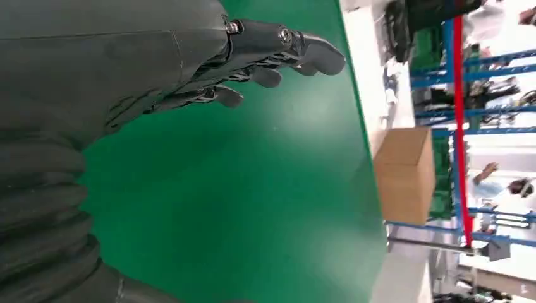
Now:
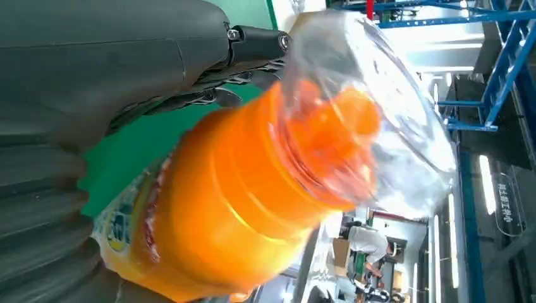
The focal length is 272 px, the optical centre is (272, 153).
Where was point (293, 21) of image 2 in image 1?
[383, 136]
